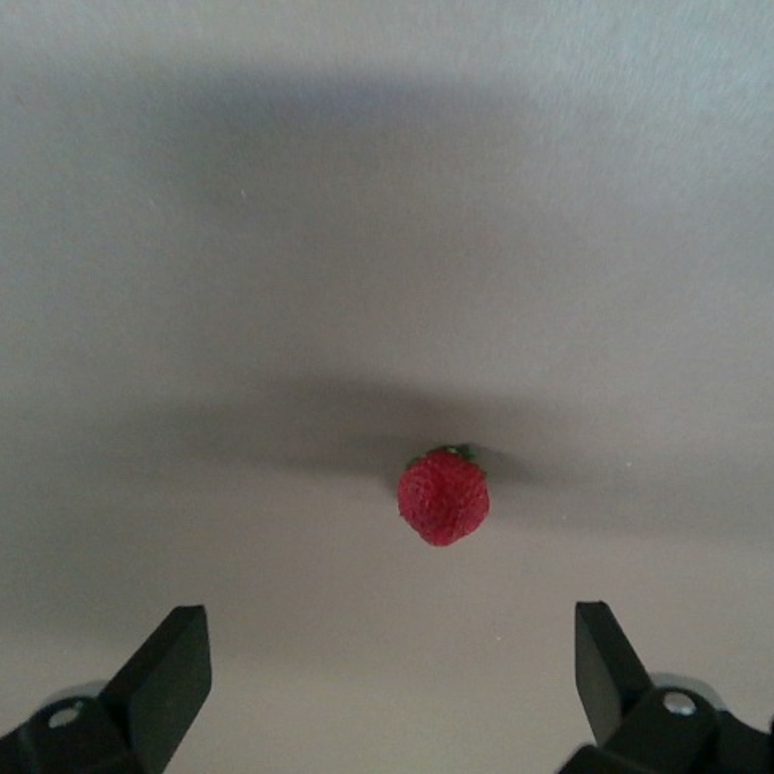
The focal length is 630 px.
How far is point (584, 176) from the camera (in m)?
0.179
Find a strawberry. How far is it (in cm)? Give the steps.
Pixel: (442, 487)
Edge pixels: (422, 457), (465, 536)
Size in pixels = √((465 − 422)² + (536 − 457)²) = 90 px
True size ≈ 3.0 cm
Distance from the camera = focal length × true size / size in pixels = 630 × 3.0 / 90 = 21.0 cm
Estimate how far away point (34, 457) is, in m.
0.241
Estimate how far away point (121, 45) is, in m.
0.174
